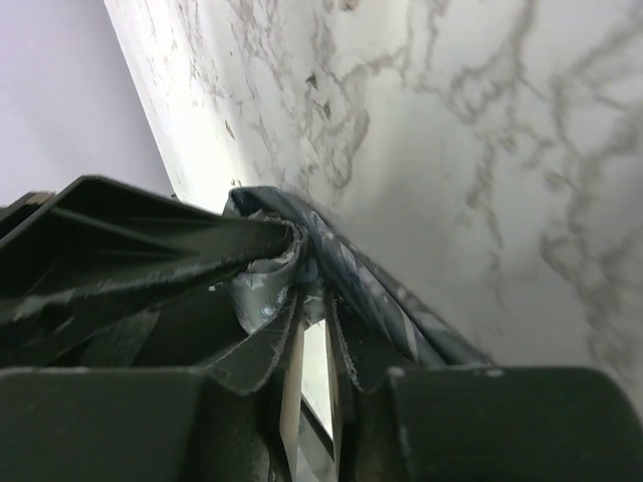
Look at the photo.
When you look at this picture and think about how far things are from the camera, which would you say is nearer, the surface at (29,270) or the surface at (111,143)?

the surface at (29,270)

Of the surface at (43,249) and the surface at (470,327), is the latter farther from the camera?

no

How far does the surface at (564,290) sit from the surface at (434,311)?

0.040 m

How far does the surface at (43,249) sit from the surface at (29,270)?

0.008 m

